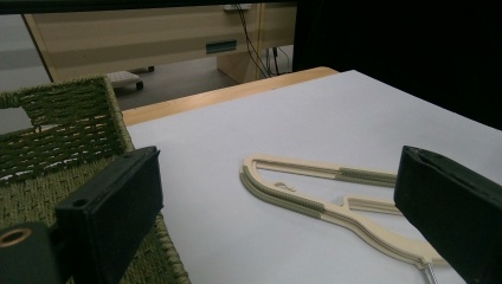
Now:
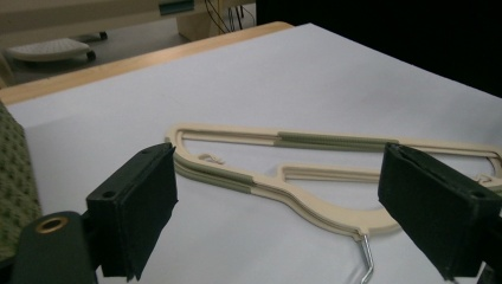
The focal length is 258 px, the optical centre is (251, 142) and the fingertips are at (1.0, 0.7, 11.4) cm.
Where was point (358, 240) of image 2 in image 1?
[421, 268]
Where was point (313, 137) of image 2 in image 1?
[370, 174]
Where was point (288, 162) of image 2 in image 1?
[351, 194]
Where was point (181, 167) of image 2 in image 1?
[259, 192]
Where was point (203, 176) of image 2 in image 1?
[278, 201]
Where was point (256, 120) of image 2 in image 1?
[317, 155]
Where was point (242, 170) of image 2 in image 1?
[312, 198]
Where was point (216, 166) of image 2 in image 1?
[289, 193]
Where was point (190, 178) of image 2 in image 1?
[267, 201]
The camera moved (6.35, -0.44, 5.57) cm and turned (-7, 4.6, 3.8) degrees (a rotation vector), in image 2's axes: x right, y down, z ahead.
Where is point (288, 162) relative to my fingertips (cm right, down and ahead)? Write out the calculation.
In image 1: (351, 194)
Lens distortion: small
With the camera's turn undone = (351, 194) rotated by (7, -4.6, -3.8) degrees = (329, 155)
Disparity in x = 329 - 288 = 41 px
Pixels from centre = 329 - 251 = 78 px
Depth = (focal length * move right - pixels from centre * move ahead) / disparity = (258 * 6.35 - 78 * 5.57) / 41 = (1638.3 - 434.46) / 41 = 1203.84 / 41 = 29.4 cm
Right of the camera = (x - centre x) * depth / focal length = (288 - 251) * 29.4 / 258 = 4.2 cm
Down from the camera = (y - centre y) * depth / focal length = (162 - 142) * 29.4 / 258 = 2.3 cm
Offset = (right, down, depth) - fingertips = (4.2, 2.3, 29.4) - (1.0, 0.7, 11.4) = (3.2, 1.6, 18.0) cm
Would closing now pinch that exact spot? no
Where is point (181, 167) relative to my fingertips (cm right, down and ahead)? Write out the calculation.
In image 1: (259, 192)
Lens distortion: small
With the camera's turn undone = (259, 192) rotated by (7, -4.6, -3.8) degrees = (241, 160)
Disparity in x = 241 - 181 = 60 px
Pixels from centre = 241 - 251 = -10 px
Depth = (focal length * move right - pixels from centre * move ahead) / disparity = (258 * 6.35 - (-10) * 5.57) / 60 = (1638.3 - (-55.7)) / 60 = 1694 / 60 = 28.2 cm
Right of the camera = (x - centre x) * depth / focal length = (181 - 251) * 28.2 / 258 = -7.7 cm
Down from the camera = (y - centre y) * depth / focal length = (167 - 142) * 28.2 / 258 = 2.7 cm
Offset = (right, down, depth) - fingertips = (-7.7, 2.7, 28.2) - (1.0, 0.7, 11.4) = (-8.7, 2.0, 16.8) cm
Would closing now pinch that exact spot? no
